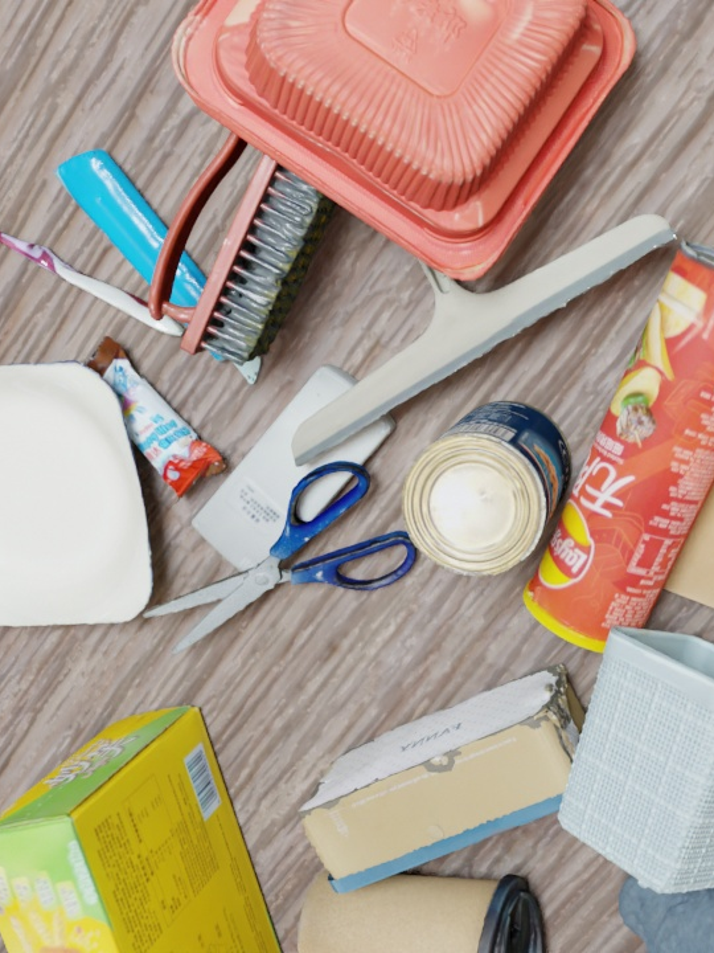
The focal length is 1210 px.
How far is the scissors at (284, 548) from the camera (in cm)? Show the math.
Opposite edges: (144, 617), (368, 474)
Actual span across the view ≈ 15.7 cm
Span in the image = √((368 - 144)² + (617 - 474)²) = 266 px
Depth = focal length × actual span / span in the image = 1210 × 15.7 / 266 = 71.4 cm
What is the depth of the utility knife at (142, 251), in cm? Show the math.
Opposite edges: (70, 156), (257, 380)
Actual span across the view ≈ 17.0 cm
Span in the image = √((257 - 70)² + (380 - 156)²) = 292 px
Depth = focal length × actual span / span in the image = 1210 × 17.0 / 292 = 70.4 cm
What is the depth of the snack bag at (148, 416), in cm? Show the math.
Opposite edges: (99, 345), (217, 474)
Actual span across the view ≈ 10.4 cm
Span in the image = √((217 - 99)² + (474 - 345)²) = 175 px
Depth = focal length × actual span / span in the image = 1210 × 10.4 / 175 = 71.9 cm
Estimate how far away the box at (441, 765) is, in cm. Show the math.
Opposite edges: (304, 832), (583, 723)
Actual span across the view ≈ 17.5 cm
Span in the image = √((583 - 304)² + (832 - 723)²) = 300 px
Depth = focal length × actual span / span in the image = 1210 × 17.5 / 300 = 70.6 cm
